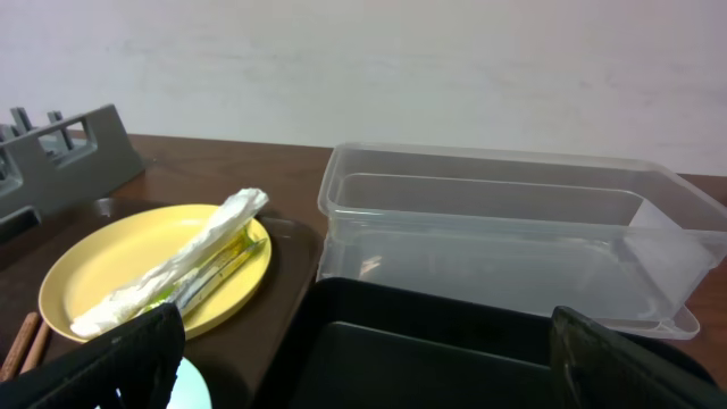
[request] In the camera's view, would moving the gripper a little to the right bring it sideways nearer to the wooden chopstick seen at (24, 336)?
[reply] no
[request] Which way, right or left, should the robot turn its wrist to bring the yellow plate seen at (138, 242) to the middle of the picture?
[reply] left
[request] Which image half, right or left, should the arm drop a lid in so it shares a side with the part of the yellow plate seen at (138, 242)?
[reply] left
